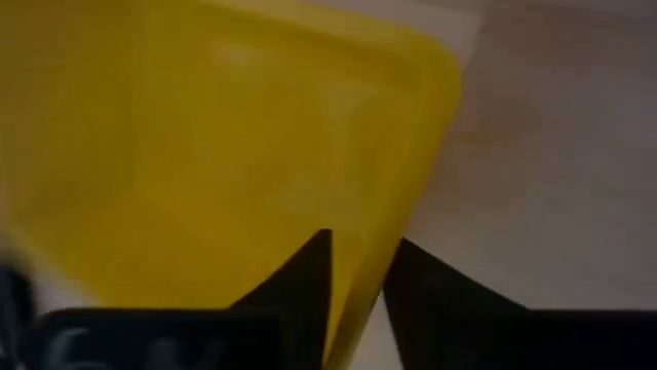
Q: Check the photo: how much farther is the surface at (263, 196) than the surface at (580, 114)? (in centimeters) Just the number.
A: 5.3
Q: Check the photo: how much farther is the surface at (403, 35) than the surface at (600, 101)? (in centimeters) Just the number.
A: 2.0
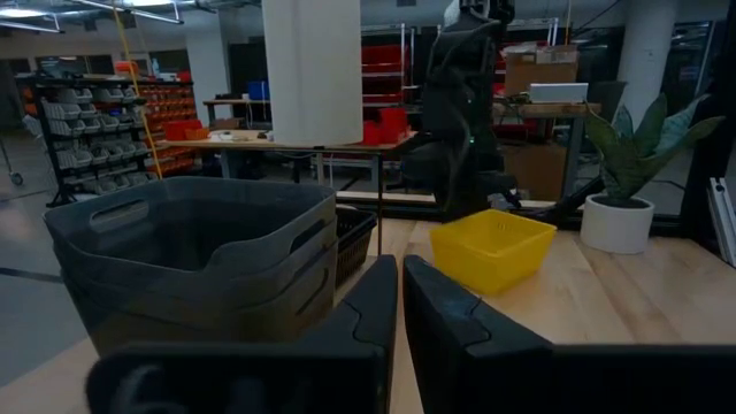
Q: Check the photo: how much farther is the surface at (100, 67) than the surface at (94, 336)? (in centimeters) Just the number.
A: 381.8
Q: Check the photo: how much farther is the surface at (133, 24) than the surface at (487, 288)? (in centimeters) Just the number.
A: 376.7
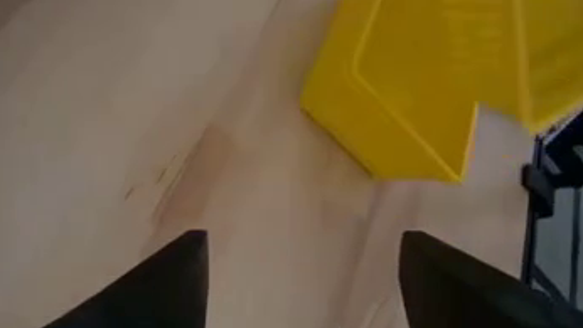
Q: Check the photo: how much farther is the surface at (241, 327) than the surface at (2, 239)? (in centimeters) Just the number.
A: 7.4
